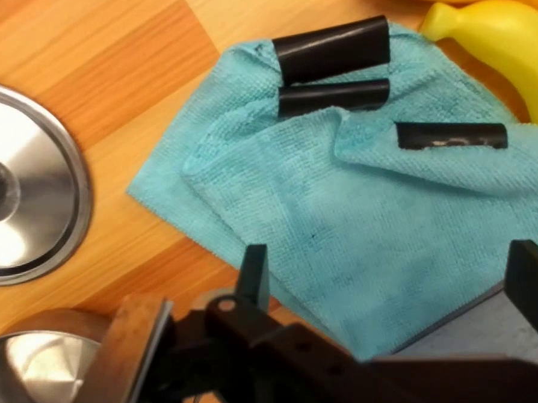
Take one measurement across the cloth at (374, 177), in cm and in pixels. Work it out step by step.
Physical size ≈ 14.0 cm
Endpoints: (284, 304), (455, 66)
Size in the image = √((455 − 284)² + (304 − 66)²) = 293 px
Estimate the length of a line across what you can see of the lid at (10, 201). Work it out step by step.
Physical size ≈ 9.7 cm
Endpoints: (10, 89), (10, 284)
Size in the image = 284 − 89 = 195 px
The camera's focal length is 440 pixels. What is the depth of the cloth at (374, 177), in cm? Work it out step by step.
Distance from the camera = focal length × physical size / size in the image = 440 × 14.0 / 293 = 21.0 cm
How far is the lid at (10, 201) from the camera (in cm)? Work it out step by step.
Distance from the camera = focal length × physical size / size in the image = 440 × 9.7 / 195 = 21.9 cm
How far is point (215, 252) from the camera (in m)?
0.223
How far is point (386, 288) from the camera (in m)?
0.214
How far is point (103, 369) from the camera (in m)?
0.090
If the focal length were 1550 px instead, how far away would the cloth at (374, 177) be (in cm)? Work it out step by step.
Distance from the camera = focal length × physical size / size in the image = 1550 × 14.0 / 293 = 74.1 cm
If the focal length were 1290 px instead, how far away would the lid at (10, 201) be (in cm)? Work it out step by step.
Distance from the camera = focal length × physical size / size in the image = 1290 × 9.7 / 195 = 64.2 cm
